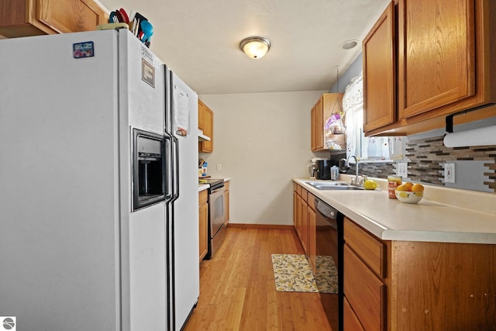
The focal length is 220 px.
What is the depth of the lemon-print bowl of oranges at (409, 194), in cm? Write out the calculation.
Edge pixels: (395, 192), (423, 192)
True size: about 16.8 cm
Apparent size = 423 - 395 = 28 px
Distance = focal length * true size / apparent size = 220 * 16.8 / 28 = 132.0 cm
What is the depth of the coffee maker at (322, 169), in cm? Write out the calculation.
Edge pixels: (323, 159), (323, 179)
True size: about 30.5 cm
Apparent size = 179 - 159 = 20 px
Distance = focal length * true size / apparent size = 220 * 30.5 / 20 = 335.5 cm
